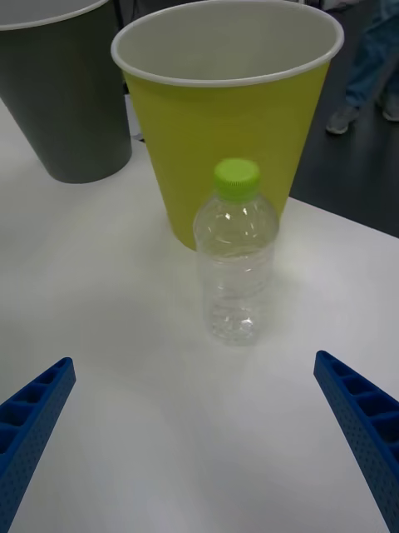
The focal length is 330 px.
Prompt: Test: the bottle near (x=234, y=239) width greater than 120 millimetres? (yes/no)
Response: no

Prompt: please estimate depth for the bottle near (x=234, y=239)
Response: around 227 millimetres

